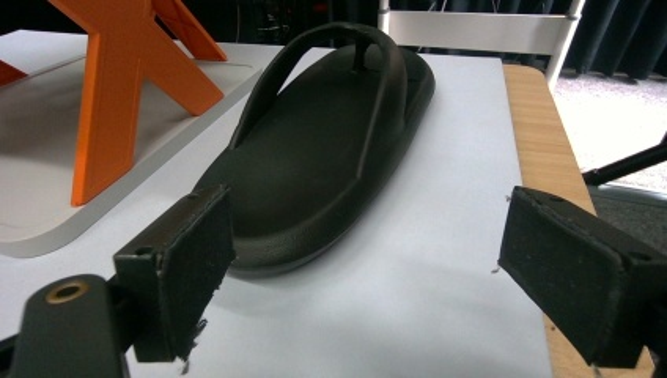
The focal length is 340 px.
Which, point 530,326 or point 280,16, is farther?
point 280,16

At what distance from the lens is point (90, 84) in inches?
7.10

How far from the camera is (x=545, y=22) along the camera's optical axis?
1277 mm

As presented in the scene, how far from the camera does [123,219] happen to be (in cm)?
19.4

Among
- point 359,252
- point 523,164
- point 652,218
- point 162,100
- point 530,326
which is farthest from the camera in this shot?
point 652,218

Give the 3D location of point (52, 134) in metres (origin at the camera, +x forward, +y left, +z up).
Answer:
(0.260, 0.214, 0.042)

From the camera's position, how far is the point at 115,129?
0.20 metres

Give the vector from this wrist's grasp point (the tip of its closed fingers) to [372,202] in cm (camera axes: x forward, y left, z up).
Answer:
(8.7, -1.4, 0.1)

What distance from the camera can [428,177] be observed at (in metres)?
0.22

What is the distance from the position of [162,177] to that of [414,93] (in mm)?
188

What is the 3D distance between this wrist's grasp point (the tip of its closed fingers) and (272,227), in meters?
0.06

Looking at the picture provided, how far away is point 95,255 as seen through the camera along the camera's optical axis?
0.569ft

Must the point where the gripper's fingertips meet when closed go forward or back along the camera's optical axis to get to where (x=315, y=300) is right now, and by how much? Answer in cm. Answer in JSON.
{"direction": "forward", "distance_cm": 3.8}

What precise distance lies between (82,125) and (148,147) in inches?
2.03

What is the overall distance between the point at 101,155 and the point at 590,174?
1324 mm

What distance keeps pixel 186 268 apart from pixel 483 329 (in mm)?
121

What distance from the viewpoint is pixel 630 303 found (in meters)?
0.06

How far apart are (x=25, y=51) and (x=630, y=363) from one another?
66.9cm

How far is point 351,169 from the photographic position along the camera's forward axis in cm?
18.5

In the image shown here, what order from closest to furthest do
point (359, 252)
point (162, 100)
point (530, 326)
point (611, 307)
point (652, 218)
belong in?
point (611, 307) < point (530, 326) < point (359, 252) < point (162, 100) < point (652, 218)

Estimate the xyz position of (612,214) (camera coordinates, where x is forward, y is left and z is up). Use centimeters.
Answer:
(102.2, -84.8, -7.6)

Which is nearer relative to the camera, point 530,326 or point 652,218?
point 530,326

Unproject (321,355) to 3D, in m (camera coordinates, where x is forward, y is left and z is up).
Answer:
(0.132, 0.004, -0.064)

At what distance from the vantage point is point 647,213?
1023 mm

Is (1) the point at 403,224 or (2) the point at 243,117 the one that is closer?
(1) the point at 403,224

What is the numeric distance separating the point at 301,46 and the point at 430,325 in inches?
8.10

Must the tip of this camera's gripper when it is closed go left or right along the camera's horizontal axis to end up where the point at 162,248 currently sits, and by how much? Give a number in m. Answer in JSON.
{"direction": "left", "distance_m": 0.041}
